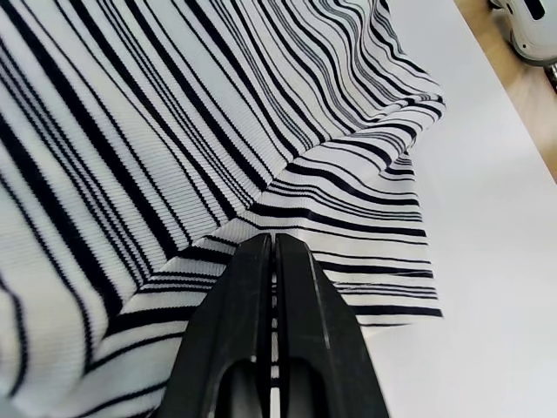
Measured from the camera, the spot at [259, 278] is 69 millimeters away.
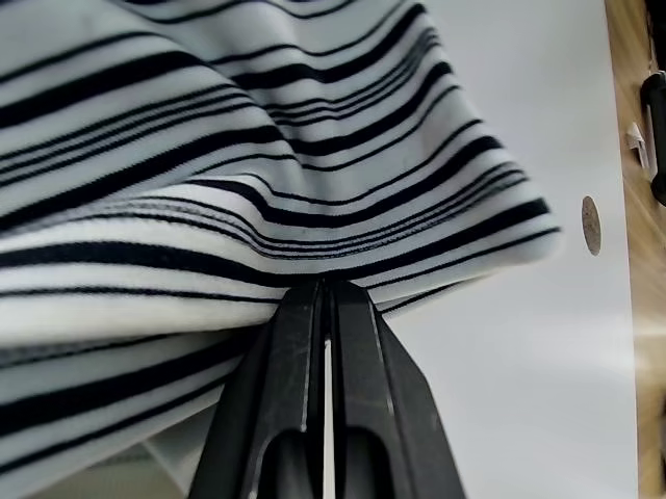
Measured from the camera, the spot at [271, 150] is 95 millimeters away.
